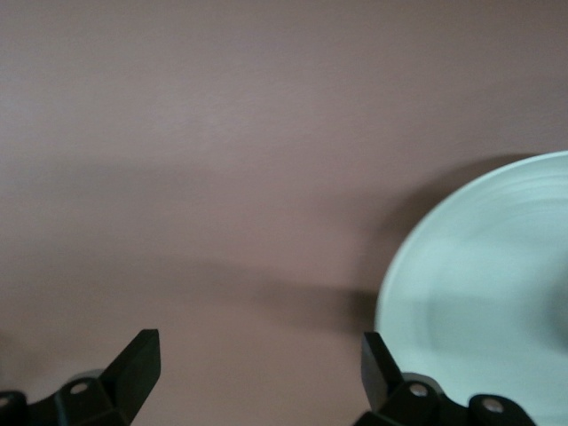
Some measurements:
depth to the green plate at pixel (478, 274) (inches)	9
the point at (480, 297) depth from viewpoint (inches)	9
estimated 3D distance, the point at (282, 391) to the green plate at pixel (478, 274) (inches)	7
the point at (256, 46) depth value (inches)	10
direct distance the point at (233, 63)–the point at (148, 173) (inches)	4
